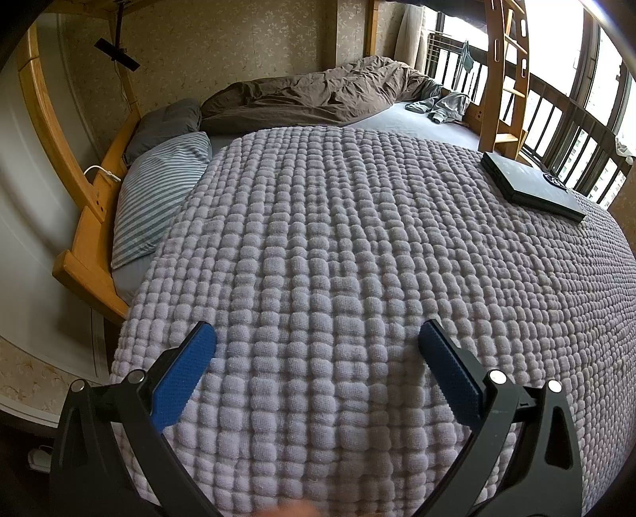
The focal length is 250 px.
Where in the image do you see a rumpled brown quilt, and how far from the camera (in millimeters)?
(309, 94), 1195 millimeters

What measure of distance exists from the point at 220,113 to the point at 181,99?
2.215 feet

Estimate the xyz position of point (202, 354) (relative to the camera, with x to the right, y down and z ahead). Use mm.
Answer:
(-51, 43, 96)

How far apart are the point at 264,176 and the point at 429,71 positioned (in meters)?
2.67

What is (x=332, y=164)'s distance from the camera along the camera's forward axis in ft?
0.64

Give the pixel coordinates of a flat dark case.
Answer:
[532, 186]

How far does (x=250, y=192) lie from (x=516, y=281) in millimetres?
204

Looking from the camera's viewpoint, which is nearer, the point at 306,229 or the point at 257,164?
the point at 306,229

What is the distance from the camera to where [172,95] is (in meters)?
1.31

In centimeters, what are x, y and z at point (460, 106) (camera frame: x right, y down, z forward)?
(92.0, -97.6, 113.7)

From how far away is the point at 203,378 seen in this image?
0.10 metres

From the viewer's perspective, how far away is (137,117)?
1.19m

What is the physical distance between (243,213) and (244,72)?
202.7 centimetres

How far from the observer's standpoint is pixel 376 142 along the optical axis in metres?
0.21

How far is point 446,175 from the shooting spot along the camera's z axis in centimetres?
18.8

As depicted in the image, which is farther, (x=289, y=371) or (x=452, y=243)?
(x=452, y=243)

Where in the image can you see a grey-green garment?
(441,105)

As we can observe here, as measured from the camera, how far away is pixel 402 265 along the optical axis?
13.5 centimetres

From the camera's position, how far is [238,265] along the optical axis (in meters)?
0.14

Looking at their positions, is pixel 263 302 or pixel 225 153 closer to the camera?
pixel 263 302

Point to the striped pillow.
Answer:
[159,190]

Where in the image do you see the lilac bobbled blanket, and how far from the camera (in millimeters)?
(357, 247), 145 millimeters
